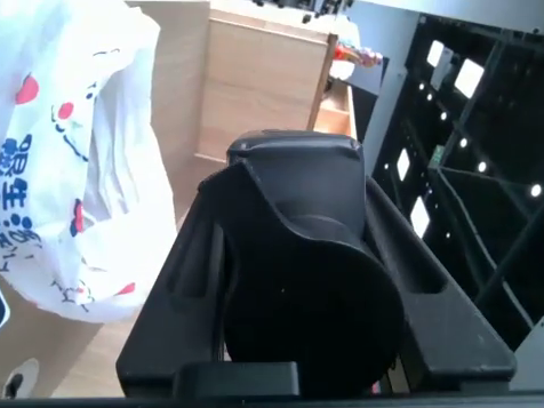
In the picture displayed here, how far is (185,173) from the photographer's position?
83.9 cm

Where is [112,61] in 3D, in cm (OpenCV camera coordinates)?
(-12.4, -11.1, 28.3)

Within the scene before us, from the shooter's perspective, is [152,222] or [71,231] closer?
[71,231]

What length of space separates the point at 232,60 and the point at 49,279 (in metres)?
0.590

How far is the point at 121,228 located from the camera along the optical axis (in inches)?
18.08

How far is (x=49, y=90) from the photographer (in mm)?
269

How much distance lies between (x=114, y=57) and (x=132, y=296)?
0.229 m

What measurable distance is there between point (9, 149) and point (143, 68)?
0.718 feet

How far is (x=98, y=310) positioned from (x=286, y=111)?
0.564m

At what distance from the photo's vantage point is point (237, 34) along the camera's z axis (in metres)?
0.746

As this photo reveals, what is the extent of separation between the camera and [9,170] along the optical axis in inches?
10.40

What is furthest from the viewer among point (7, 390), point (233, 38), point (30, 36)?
point (233, 38)

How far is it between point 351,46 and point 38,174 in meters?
1.438

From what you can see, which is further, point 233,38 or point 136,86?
point 233,38

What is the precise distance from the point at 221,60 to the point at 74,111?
0.556 metres

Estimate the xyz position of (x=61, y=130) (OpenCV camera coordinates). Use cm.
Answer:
(-15.3, -5.3, 26.3)

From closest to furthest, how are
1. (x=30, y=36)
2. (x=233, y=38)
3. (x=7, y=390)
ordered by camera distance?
1. (x=30, y=36)
2. (x=7, y=390)
3. (x=233, y=38)

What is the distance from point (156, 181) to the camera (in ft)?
1.632

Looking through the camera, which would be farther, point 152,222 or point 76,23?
point 152,222

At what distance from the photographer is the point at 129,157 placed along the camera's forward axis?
48.4 cm

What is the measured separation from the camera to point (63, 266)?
29.3 centimetres

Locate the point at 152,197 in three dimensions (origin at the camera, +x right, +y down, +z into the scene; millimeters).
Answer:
(-160, -9, 494)

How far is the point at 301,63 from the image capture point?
753mm
